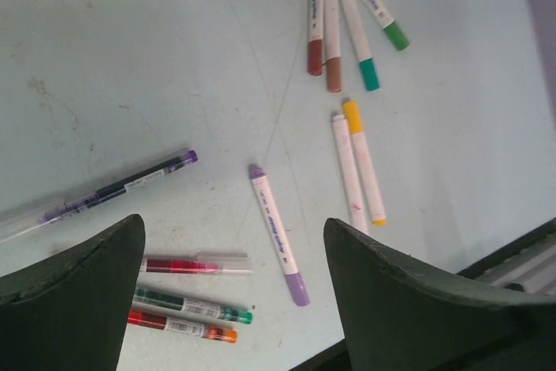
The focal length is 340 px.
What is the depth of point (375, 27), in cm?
34.2
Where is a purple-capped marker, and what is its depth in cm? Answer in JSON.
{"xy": [257, 175], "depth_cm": 27.3}
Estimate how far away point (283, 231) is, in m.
0.275
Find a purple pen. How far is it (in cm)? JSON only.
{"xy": [22, 225], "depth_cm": 21.6}
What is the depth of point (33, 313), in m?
0.071
